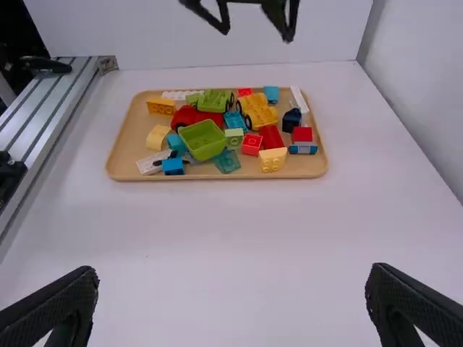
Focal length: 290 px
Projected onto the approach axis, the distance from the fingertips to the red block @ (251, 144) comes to 39.8 cm.
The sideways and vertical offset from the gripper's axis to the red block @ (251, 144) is 3.0 cm right and 9.3 cm down.
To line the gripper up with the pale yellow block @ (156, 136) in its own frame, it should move 13.8 cm left and 8.5 cm down.
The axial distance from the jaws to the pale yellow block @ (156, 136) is 41.7 cm.
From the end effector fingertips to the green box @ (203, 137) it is 42.2 cm.
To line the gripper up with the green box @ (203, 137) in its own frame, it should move 5.3 cm left and 8.4 cm down.
